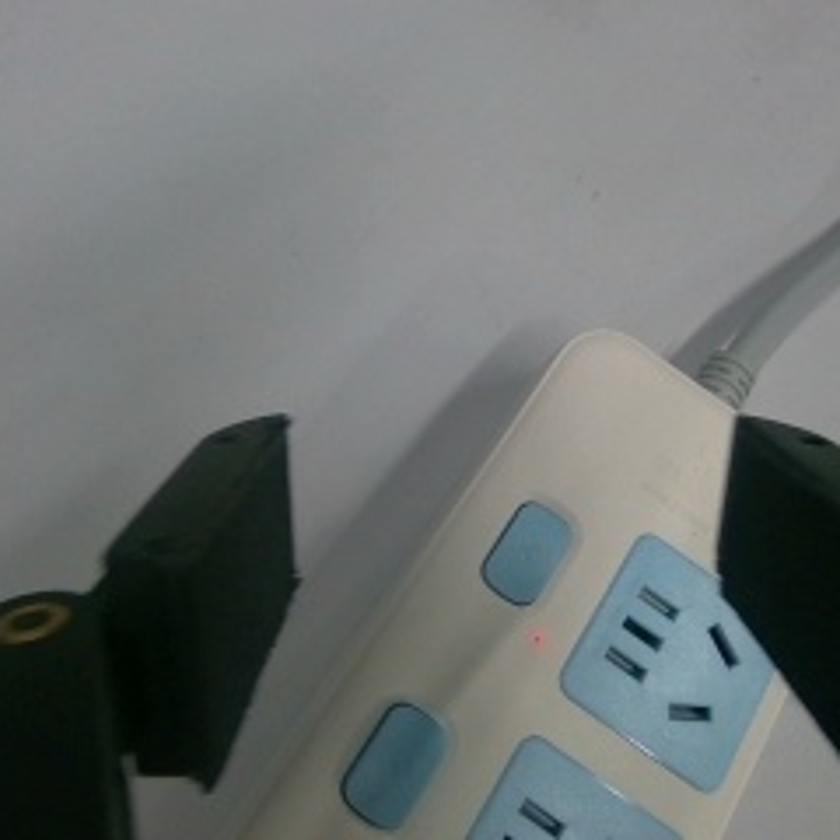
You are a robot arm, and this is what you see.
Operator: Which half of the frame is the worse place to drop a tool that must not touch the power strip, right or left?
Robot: right
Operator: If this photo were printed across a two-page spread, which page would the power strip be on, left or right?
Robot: right
